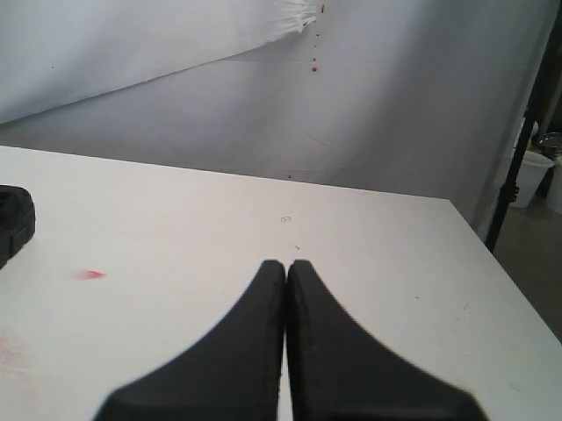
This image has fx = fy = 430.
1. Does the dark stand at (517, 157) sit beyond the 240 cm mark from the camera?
no
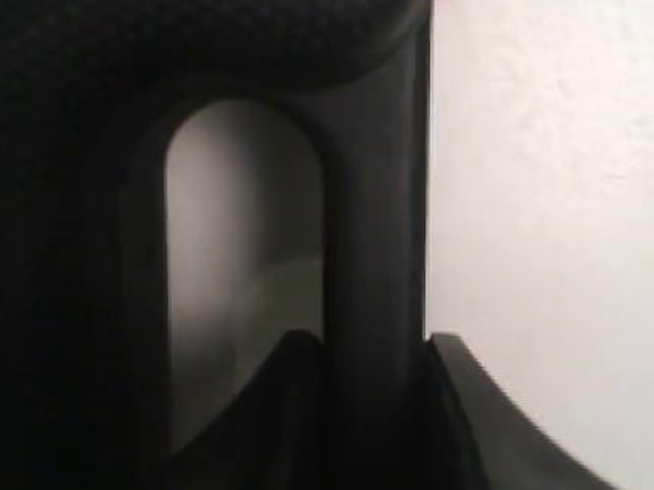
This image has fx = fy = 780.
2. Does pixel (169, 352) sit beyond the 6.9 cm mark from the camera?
yes
